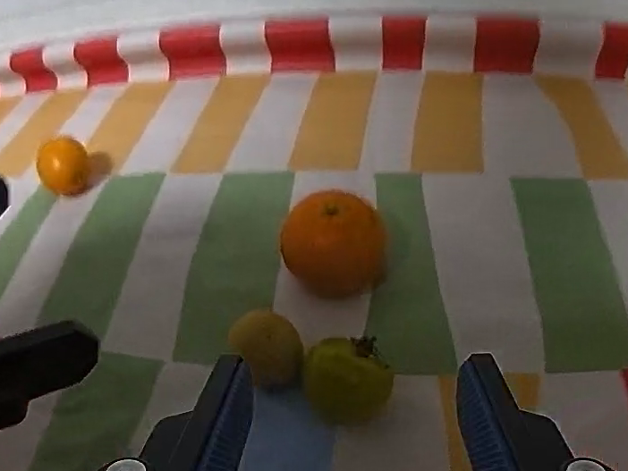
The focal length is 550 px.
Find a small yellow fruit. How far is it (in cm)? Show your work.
Location: (266, 347)
Endpoints: (244, 314), (295, 382)
Apparent span = sqrt((295 - 244)**2 + (382 - 314)**2) = 85 px
True span ~ 2.9 cm
Distance from the camera = focal length * true span / apparent span = 550 * 2.9 / 85 = 18.8 cm
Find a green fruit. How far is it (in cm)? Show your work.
Location: (346, 378)
Endpoints: (301, 381), (394, 381)
Apparent span = 394 - 301 = 93 px
True span ~ 3.0 cm
Distance from the camera = focal length * true span / apparent span = 550 * 3.0 / 93 = 17.7 cm
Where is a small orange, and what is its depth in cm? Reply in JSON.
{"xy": [63, 164], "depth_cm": 26.3}
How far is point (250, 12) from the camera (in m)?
0.344
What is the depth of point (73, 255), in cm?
24.0
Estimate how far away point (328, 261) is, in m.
0.201
